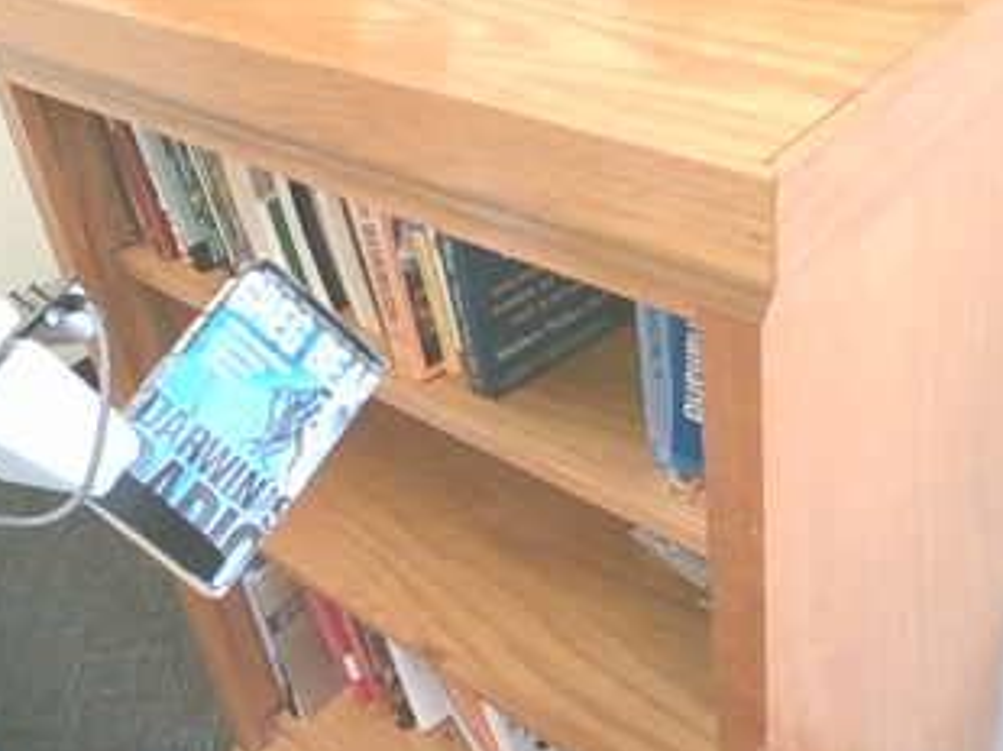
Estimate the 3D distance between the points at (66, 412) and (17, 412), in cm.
2.2
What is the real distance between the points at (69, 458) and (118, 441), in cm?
2.4
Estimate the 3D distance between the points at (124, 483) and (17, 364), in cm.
11.2
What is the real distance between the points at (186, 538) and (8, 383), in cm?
15.8
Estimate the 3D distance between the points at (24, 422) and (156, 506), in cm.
12.4
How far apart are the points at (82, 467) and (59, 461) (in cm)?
1.1
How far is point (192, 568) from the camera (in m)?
0.709
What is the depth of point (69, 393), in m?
0.600
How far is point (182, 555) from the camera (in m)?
0.704
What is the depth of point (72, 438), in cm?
59.8
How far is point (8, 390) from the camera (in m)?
0.591
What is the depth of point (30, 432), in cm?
59.0
